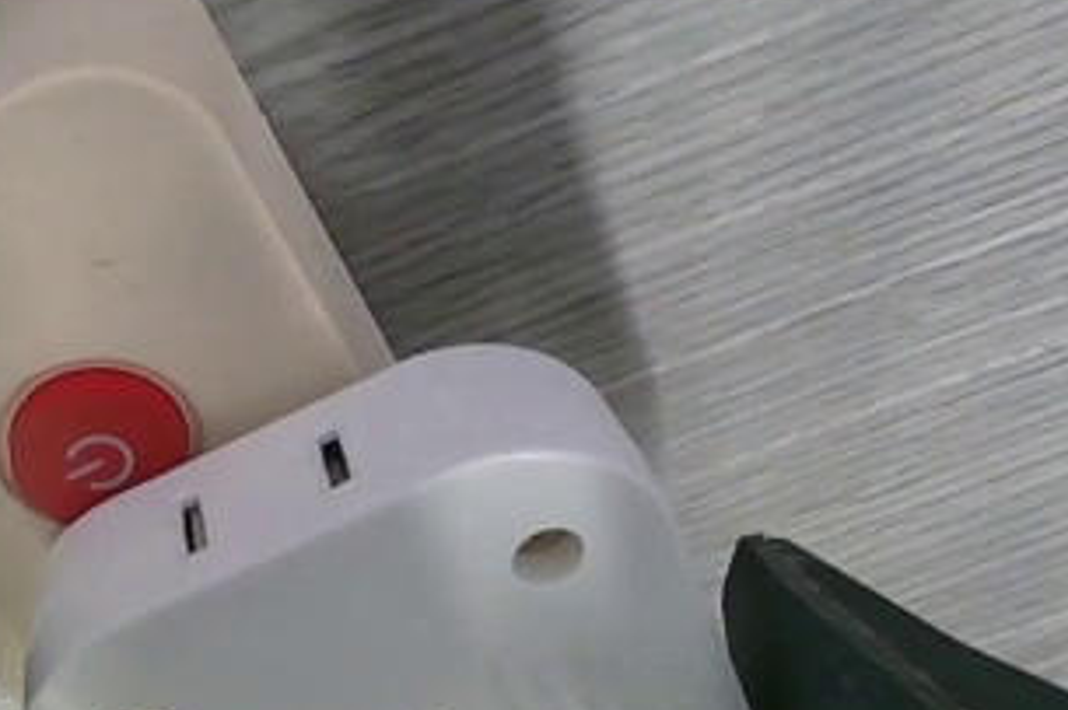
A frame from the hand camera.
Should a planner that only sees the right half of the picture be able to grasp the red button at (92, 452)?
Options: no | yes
no
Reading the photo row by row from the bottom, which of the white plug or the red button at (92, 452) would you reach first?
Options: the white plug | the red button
the white plug
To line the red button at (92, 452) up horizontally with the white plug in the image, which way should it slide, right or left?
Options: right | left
right
